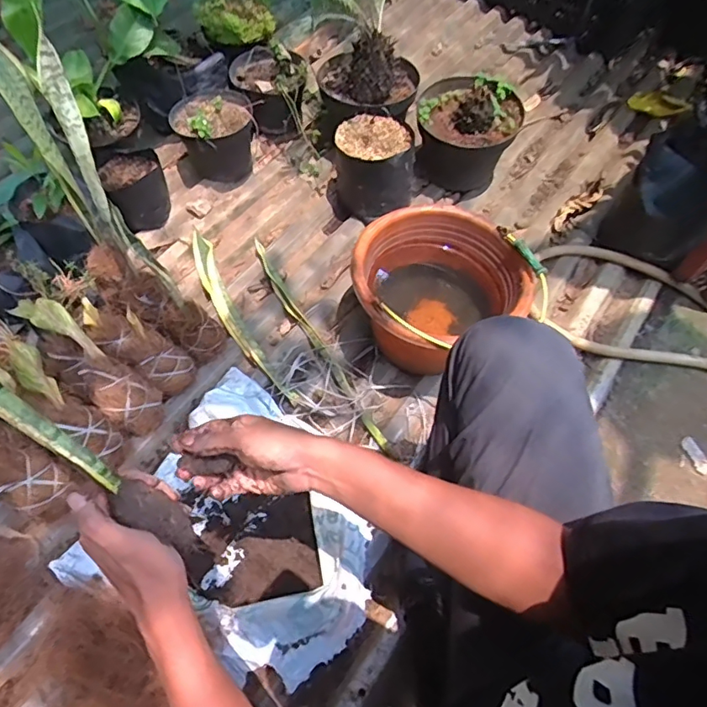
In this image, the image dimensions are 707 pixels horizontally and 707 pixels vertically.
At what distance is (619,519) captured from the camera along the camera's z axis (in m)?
0.378

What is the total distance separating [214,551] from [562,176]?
3.640ft

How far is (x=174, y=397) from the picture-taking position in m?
0.887

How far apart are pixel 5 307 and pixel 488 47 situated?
4.784 feet

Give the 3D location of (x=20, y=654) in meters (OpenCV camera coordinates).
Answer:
(-0.443, 0.400, 0.669)

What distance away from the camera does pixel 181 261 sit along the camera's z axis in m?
1.040

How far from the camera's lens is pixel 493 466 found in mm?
451

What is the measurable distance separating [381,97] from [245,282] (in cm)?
50.1

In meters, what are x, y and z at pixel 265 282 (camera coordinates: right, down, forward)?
(-0.175, -0.141, 1.014)

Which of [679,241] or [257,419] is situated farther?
[679,241]

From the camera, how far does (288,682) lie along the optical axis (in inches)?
25.43

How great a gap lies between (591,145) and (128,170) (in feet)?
3.678

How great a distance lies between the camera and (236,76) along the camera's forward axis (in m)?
1.172

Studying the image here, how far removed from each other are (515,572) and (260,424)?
0.251 metres

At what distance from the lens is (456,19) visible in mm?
1679

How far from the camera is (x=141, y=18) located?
0.968m

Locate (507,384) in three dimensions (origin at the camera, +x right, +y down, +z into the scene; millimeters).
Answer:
(129, 26, 438)

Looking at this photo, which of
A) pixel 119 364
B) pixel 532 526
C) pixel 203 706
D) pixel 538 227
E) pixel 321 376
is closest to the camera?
pixel 203 706

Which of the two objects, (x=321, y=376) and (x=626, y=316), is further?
(x=626, y=316)

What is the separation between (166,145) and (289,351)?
2.109 feet

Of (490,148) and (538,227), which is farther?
(538,227)

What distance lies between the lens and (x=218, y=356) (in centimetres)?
90.7

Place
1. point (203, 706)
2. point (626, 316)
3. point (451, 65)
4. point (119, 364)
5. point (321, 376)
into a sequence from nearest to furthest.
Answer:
point (203, 706) < point (119, 364) < point (321, 376) < point (626, 316) < point (451, 65)
